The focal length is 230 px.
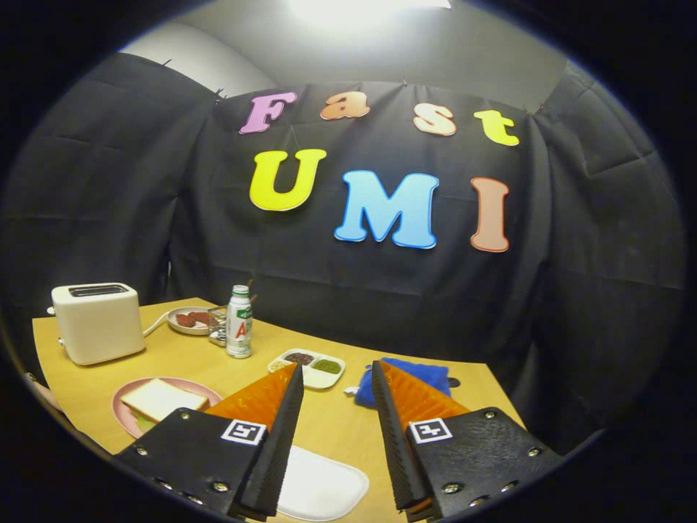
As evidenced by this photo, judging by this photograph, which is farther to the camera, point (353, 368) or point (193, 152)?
point (193, 152)

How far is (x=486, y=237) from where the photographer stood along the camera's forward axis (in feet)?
2.17

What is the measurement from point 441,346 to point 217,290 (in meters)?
0.88

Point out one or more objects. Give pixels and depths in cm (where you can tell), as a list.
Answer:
- white divided dish (309, 367): 47.0 cm
- blue cloth (430, 374): 40.0 cm
- pink plate (124, 399)
- white toaster (96, 322)
- small white bottle (239, 322): 46.6 cm
- white tray (320, 485)

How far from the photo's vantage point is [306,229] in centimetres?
78.2

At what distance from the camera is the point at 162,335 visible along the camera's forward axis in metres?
0.44

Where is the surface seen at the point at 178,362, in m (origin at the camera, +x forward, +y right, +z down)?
(0.358, -0.369, 0.252)

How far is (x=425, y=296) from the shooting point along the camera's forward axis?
2.306 feet

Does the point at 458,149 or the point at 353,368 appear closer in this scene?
the point at 353,368

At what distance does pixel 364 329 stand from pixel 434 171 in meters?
0.65

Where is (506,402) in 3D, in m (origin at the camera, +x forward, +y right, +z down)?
(0.334, 0.366, 0.365)

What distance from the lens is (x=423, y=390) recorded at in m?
0.10

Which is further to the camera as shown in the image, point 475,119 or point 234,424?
point 475,119

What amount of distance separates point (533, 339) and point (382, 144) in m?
1.01

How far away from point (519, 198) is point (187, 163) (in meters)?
1.42

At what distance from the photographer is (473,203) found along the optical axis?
67.2 centimetres

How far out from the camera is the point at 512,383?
0.64 meters

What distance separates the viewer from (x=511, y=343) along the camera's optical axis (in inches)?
25.50
